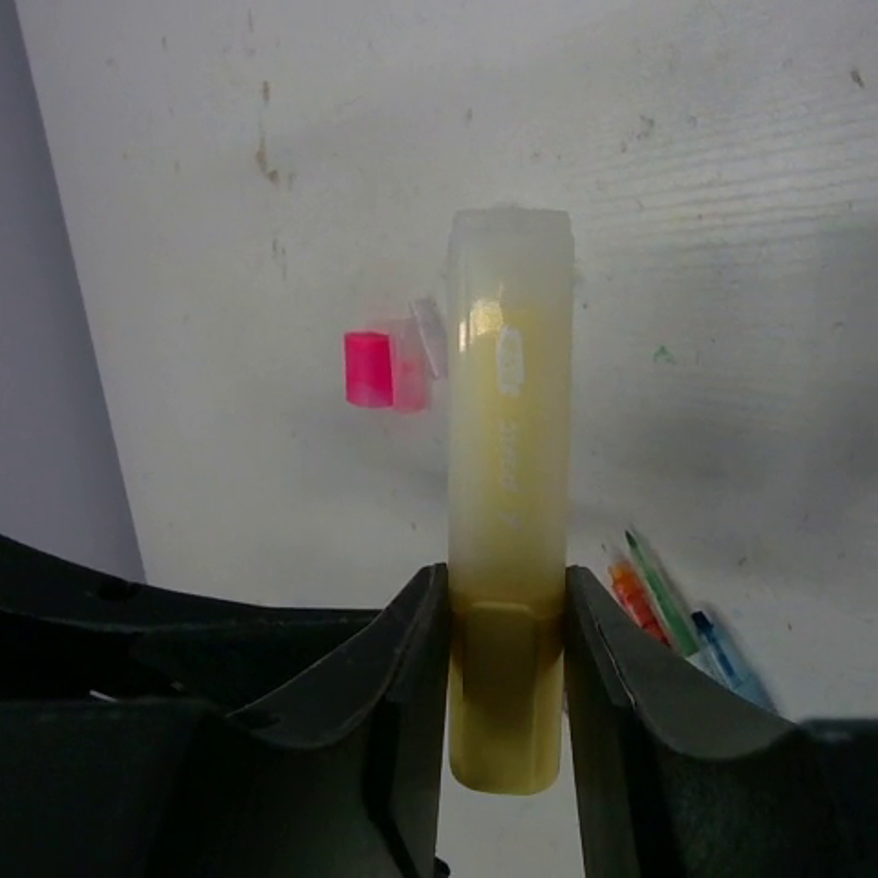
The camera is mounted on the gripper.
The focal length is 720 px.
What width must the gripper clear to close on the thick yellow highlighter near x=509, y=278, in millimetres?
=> 22 millimetres
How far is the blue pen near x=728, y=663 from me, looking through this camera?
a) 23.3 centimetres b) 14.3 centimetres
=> a
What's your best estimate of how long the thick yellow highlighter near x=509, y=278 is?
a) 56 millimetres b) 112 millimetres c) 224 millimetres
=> b
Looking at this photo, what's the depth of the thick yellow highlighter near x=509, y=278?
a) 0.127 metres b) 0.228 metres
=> a
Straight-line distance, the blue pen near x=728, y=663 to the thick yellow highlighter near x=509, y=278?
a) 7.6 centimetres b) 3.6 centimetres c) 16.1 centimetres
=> c
